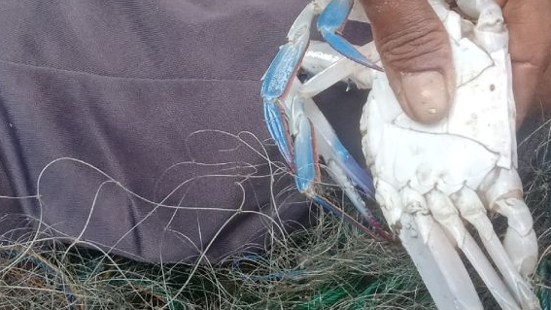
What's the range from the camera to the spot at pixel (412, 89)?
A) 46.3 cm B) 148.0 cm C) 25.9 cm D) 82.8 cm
A) 46.3 cm
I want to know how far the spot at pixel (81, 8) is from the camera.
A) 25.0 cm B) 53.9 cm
B) 53.9 cm
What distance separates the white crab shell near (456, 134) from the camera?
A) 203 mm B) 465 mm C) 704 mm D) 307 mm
B) 465 mm
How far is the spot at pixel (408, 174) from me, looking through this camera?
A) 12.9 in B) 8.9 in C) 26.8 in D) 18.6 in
D) 18.6 in
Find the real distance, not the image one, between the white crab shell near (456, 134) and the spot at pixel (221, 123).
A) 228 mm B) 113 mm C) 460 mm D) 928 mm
B) 113 mm
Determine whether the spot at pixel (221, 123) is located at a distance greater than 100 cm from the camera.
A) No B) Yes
A) No
